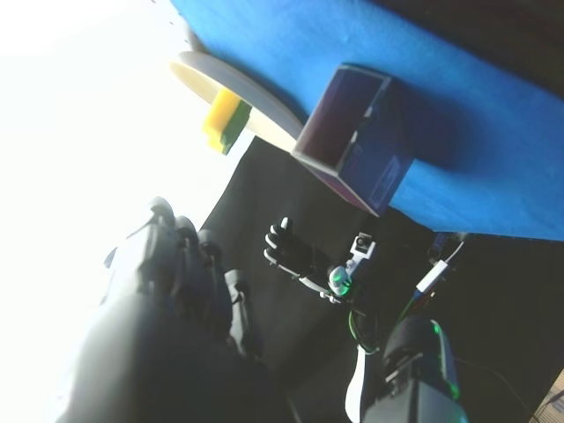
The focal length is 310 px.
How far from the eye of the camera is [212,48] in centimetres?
20.9

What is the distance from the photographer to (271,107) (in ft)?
0.685

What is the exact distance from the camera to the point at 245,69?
0.214 m
